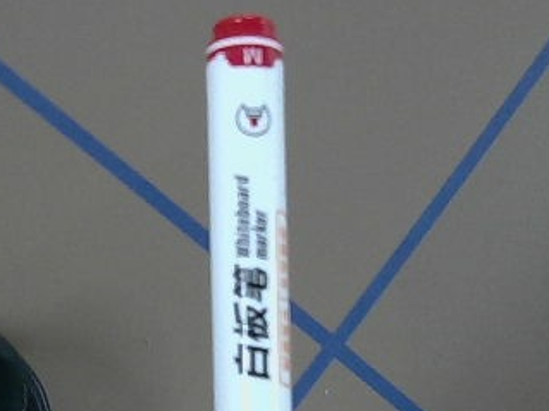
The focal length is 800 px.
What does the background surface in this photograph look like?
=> It is a plain brownish surface crossed by blue lines.
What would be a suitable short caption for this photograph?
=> A whiteboard marker with a red end
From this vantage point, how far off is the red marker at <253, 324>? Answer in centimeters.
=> Around 14.7 cm
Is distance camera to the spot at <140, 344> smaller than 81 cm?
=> Yes
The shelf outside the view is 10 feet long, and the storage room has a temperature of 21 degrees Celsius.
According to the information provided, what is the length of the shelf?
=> The shelf is stated to be 10 feet long.
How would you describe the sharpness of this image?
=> Somewhat soft and low in resolution
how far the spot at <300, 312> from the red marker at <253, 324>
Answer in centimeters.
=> Around 33.6 cm
